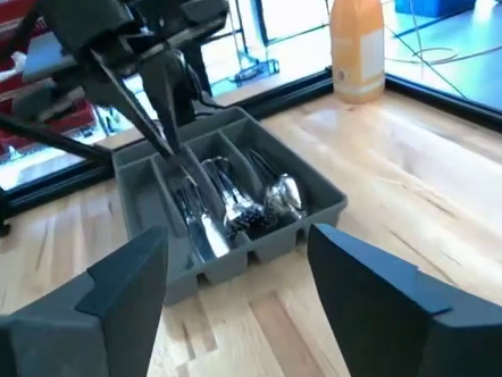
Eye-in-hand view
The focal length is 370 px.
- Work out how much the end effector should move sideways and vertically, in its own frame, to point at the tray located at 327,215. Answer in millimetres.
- 114mm to the right / 115mm down
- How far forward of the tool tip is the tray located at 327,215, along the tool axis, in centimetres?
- 25.5cm
